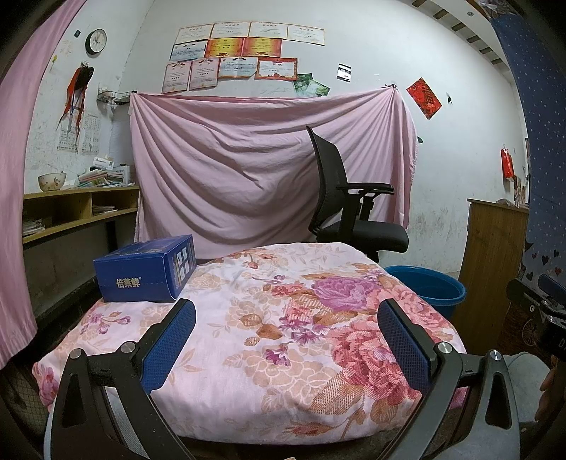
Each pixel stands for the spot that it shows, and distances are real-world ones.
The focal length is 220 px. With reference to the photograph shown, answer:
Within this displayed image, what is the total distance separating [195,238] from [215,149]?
540 millimetres

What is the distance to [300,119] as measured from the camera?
1.190 meters

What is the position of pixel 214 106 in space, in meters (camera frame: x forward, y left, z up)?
(1.074, 0.415, 0.792)

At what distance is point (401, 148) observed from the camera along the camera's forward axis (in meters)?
1.233

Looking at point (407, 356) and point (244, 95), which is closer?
point (407, 356)

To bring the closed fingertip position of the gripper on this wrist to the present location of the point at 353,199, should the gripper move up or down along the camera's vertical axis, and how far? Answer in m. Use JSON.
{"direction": "up", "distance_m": 0.185}

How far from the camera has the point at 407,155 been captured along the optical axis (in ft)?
4.012

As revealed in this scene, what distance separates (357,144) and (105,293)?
4.791 ft

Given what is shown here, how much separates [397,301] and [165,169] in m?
1.294

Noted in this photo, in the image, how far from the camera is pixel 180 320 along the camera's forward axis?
9.2 centimetres

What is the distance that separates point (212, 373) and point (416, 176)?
5.776 feet

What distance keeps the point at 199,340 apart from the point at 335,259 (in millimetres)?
375

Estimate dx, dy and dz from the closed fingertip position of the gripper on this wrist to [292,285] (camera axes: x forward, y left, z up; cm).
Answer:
(23.1, -1.4, -4.3)

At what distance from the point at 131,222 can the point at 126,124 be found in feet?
2.348

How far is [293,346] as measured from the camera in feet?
0.721

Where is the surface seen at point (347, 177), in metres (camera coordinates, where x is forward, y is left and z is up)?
(1.317, -0.404, 0.394)

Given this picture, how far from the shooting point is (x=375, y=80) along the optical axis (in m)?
1.207

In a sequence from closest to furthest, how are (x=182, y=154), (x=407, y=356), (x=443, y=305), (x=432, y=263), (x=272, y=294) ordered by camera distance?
(x=407, y=356) < (x=272, y=294) < (x=443, y=305) < (x=182, y=154) < (x=432, y=263)

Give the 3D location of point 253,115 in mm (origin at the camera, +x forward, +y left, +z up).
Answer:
(1129, 181, 731)

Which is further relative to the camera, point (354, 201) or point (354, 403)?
point (354, 201)

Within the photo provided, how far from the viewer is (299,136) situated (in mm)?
1210

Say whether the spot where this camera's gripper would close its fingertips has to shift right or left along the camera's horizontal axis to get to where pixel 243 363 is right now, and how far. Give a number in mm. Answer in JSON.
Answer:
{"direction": "left", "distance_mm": 41}

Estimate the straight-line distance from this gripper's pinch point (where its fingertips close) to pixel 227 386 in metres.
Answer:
0.118

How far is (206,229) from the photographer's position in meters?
1.215

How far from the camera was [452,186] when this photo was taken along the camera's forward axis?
1471 millimetres

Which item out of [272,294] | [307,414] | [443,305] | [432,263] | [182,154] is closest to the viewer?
[307,414]

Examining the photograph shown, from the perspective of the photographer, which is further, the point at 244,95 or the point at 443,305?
the point at 244,95
